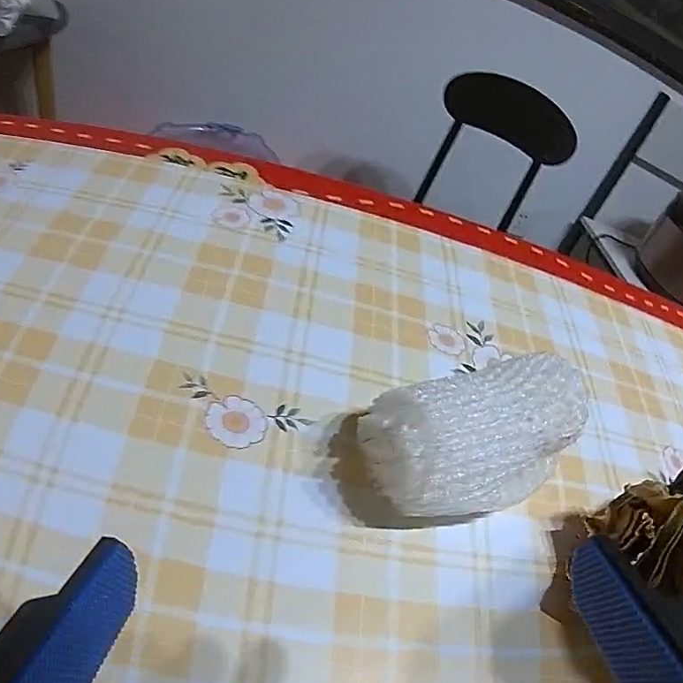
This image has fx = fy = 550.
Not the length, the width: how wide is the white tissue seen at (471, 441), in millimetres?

around 68 millimetres

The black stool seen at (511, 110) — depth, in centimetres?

around 80.7 centimetres

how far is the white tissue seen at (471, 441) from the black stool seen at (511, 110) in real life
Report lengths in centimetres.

around 79.1 centimetres

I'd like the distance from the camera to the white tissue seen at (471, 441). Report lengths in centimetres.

around 22.9 centimetres

